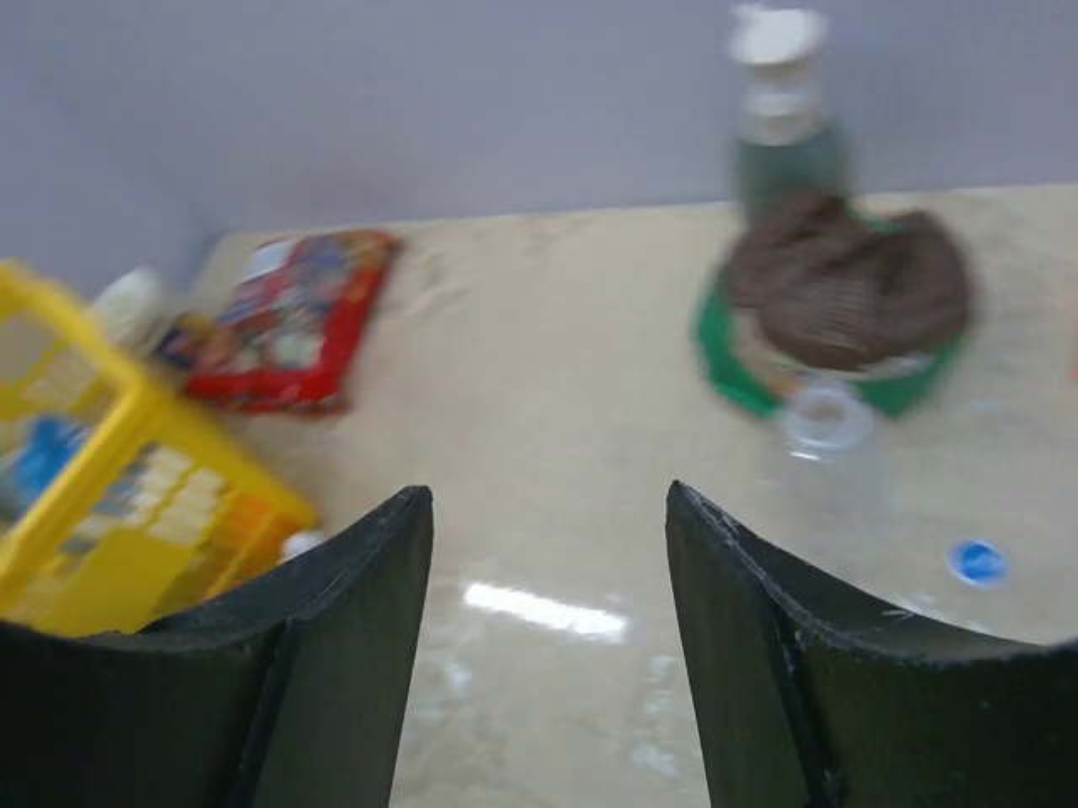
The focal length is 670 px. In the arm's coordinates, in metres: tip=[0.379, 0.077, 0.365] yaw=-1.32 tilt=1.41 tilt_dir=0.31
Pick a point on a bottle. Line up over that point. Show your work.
Bottle: pixel (787, 147)
Going straight down, the gripper lands at: (748, 692)
Offset right in the image ≈ 0.091 m
Offset up in the image ≈ 0.322 m
Image right, in the arm's axes = (cos(yaw), sin(yaw)) = (cos(-1.32), sin(-1.32)) = (0.248, -0.969)
Image up, in the arm's axes = (-sin(yaw), cos(yaw)) = (0.969, 0.248)
Move = offset right · image right + offset up · image up = 0.091 · (0.248, -0.969) + 0.322 · (0.969, 0.248) = (0.335, -0.008) m
Goal = tip + move = (0.379, 0.077) + (0.335, -0.008) = (0.714, 0.069) m
Length of the move = √(0.335² + (-0.008)²) = 0.335 m
Lined up before moving (within 0.02 m)? 0.335 ≥ 0.02, so no
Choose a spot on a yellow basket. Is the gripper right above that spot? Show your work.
Yellow basket: pixel (159, 517)
Going straight down, the gripper lands at: (748, 692)
Offset right in the image ≈ -0.383 m
Offset up in the image ≈ 0.116 m
Image right, in the arm's axes = (cos(yaw), sin(yaw)) = (cos(-1.32), sin(-1.32)) = (0.248, -0.969)
Image up, in the arm's axes = (-sin(yaw), cos(yaw)) = (0.969, 0.248)
Move = offset right · image right + offset up · image up = -0.383 · (0.248, -0.969) + 0.116 · (0.969, 0.248) = (0.017, 0.400) m
Goal = tip + move = (0.379, 0.077) + (0.017, 0.400) = (0.396, 0.477) m
Length of the move = √(0.017² + 0.400²) = 0.400 m
Lined up (within 0.02 m)? 0.400 ≥ 0.02, so no
